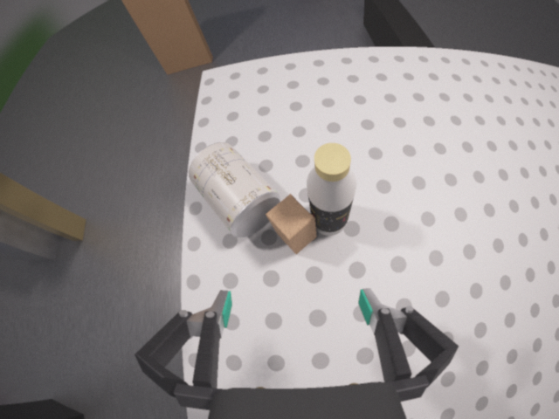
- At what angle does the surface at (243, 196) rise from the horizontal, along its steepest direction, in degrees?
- 1°.
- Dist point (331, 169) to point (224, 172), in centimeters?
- 14.7 cm.
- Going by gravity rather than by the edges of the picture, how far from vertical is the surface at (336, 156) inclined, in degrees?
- 90°.
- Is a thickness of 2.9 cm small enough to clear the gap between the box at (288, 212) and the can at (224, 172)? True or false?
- False.
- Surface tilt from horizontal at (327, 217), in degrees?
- 90°.
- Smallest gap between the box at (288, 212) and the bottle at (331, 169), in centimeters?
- 0.6 cm.
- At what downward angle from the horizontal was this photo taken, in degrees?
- 67°.
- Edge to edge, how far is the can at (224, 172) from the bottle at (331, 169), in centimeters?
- 3.7 cm.
